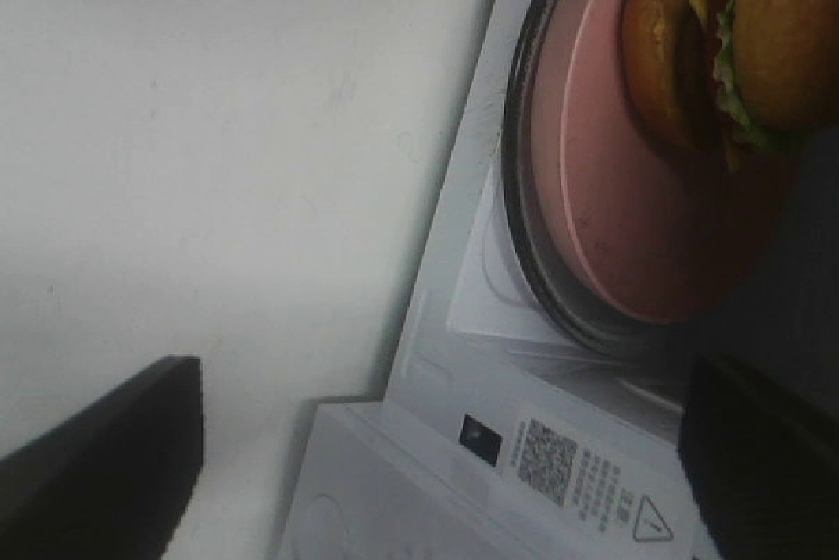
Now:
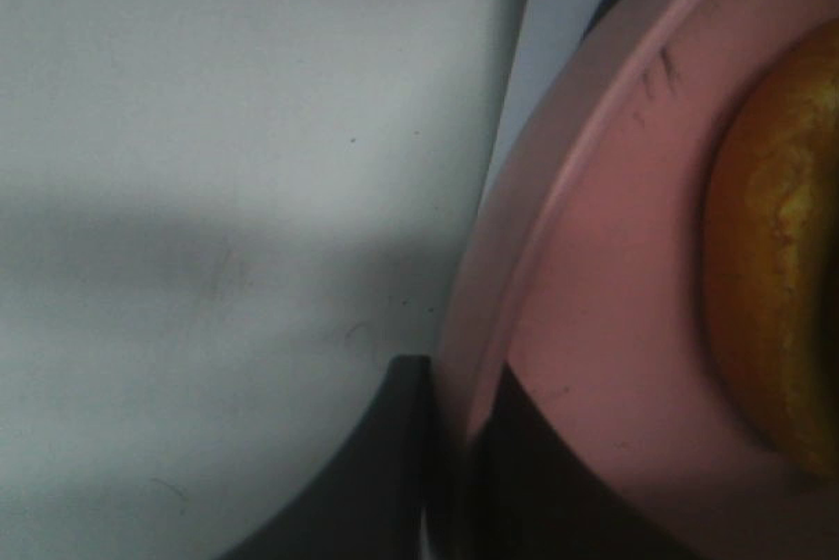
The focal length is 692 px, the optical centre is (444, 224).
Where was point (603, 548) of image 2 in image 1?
on the gripper
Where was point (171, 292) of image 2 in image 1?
[321, 88]
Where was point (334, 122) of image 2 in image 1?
[403, 7]
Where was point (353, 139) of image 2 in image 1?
[412, 18]
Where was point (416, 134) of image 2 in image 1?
[443, 21]
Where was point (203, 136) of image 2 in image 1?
[342, 5]
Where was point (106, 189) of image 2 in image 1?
[297, 25]
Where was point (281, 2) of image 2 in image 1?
out of view
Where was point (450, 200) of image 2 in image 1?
[458, 63]
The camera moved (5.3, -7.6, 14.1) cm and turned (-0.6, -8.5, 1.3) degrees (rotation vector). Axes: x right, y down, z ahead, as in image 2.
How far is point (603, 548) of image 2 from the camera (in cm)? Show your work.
In image 1: it moves with the camera, so can't triangulate
Depth by eye ≈ 6.5 cm
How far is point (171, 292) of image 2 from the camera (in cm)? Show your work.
In image 1: (321, 88)
Lens distortion: small
With the camera's turn undone = (321, 88) rotated by (0.6, 8.5, -1.3) degrees = (422, 84)
Shift in x = 422 − 171 = 251 px
Pixels from centre = 422 − 444 = -22 px
Depth = (focal length × move right − pixels from centre × move ahead) / shift = (692 × 5.3 − (-22) × 14.1) / 251 = (3667.6 − (-310.2)) / 251 = 3977.8 / 251 = 15.8 cm
